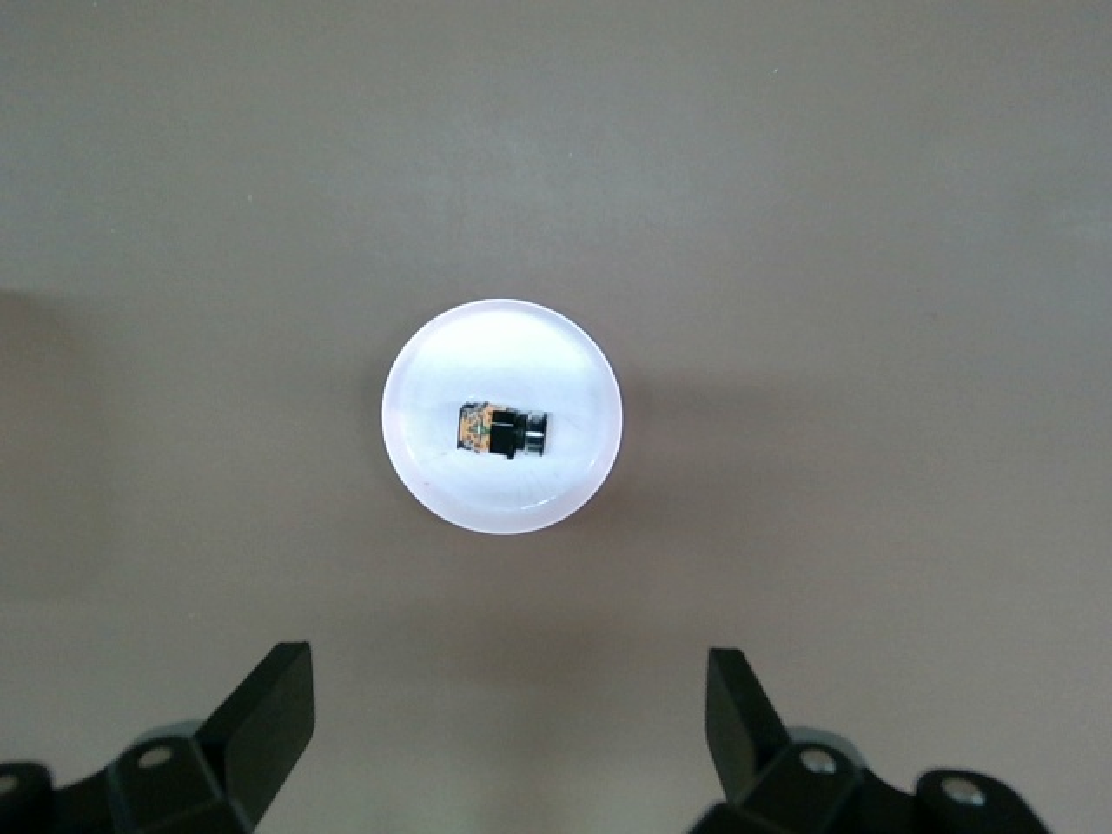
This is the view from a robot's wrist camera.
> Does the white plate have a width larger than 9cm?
Yep
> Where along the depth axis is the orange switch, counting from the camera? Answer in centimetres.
50.6cm, roughly.
